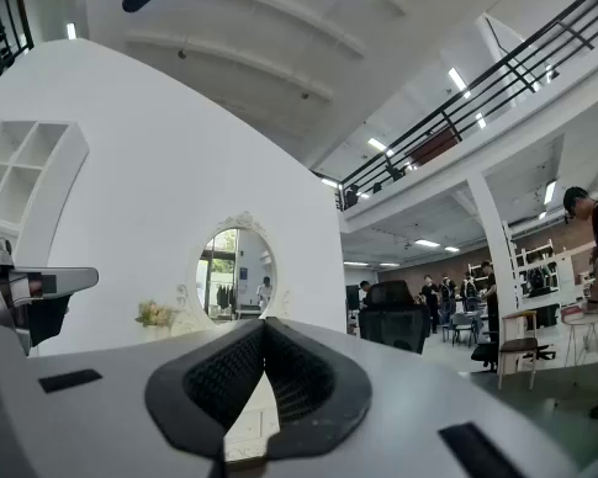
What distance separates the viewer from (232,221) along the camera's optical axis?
0.972 meters

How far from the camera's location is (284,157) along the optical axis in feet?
4.550

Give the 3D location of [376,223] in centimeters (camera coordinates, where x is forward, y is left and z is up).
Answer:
(341.3, -144.5, 27.2)

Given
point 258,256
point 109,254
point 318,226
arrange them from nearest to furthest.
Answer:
point 109,254, point 258,256, point 318,226

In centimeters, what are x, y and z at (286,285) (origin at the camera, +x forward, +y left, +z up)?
(107.1, 6.7, -26.9)

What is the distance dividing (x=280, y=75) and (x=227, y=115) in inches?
126.78

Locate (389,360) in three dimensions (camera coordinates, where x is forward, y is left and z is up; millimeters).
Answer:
(69, -38, -50)

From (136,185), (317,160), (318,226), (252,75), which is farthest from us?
(317,160)

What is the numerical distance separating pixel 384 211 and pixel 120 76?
372.2 centimetres

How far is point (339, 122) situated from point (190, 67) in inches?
145.15

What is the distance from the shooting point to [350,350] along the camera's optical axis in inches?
3.06

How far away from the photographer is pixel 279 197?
4.044 ft

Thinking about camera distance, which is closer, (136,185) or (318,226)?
(136,185)

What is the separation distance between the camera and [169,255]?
2.452 feet

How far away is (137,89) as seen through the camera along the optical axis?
0.776 meters

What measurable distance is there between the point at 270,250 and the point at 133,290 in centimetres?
72.9

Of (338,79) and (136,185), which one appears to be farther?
(338,79)

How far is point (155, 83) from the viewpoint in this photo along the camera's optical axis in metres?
0.886

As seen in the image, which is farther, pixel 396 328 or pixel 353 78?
pixel 353 78

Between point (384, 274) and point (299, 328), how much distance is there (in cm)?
794.5

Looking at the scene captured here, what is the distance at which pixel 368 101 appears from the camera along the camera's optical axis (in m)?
3.494

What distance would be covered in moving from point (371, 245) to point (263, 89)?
183.51 inches

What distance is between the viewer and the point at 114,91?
65.3 centimetres
